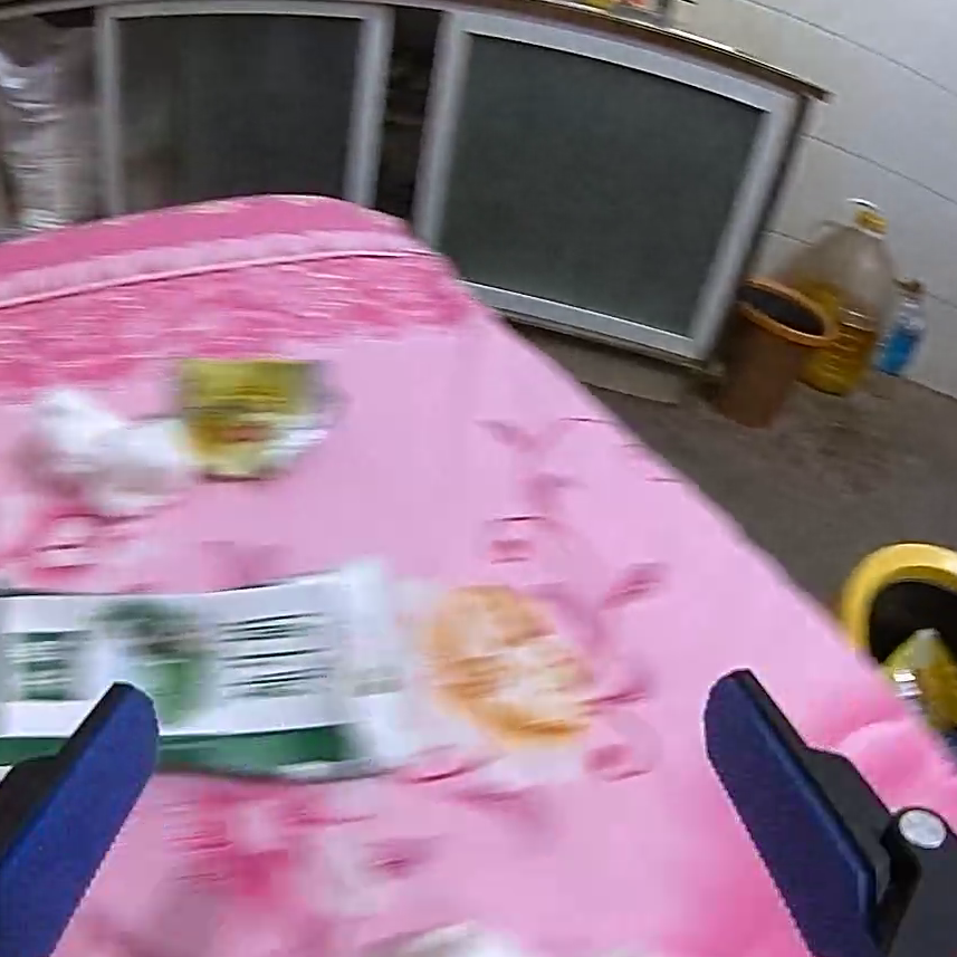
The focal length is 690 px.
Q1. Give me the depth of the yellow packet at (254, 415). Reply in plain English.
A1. I'd say 32.6 cm.

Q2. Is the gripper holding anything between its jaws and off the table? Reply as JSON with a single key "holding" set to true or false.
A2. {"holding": false}

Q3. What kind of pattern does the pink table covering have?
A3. a floral pattern

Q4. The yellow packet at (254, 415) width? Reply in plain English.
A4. Maybe 6.8 cm.

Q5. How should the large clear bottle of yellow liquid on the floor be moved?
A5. keep it upright with the cap on

